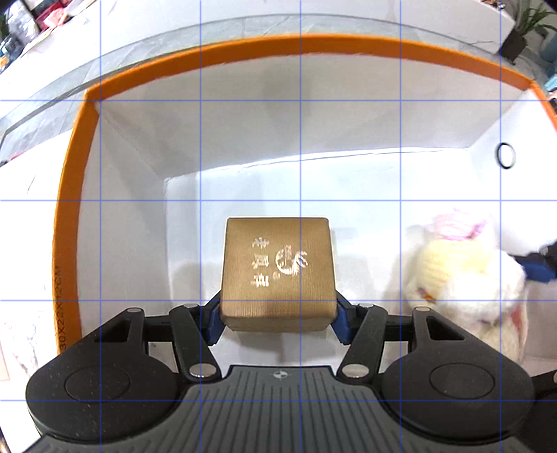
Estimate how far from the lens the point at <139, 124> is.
14.7 cm
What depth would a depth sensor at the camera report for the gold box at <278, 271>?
12.1 cm
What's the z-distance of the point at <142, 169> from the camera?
17.6 cm
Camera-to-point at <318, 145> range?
21.1 cm
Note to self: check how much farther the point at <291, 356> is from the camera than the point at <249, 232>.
4.5 cm
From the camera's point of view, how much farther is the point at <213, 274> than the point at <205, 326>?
8.5 cm
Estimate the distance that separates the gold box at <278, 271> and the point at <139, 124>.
13.7 cm
